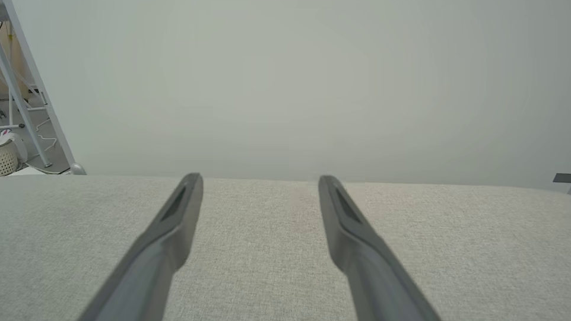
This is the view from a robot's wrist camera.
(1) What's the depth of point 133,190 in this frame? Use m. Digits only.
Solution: 0.390
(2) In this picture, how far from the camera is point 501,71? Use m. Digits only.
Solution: 0.483
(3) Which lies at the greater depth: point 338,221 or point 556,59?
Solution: point 556,59
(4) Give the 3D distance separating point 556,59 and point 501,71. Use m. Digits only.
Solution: 0.073
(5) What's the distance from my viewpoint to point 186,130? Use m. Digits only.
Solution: 0.617
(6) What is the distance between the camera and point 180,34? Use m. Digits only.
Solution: 0.519
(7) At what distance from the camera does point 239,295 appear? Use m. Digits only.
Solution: 0.238
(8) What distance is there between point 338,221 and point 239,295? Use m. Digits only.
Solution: 0.184
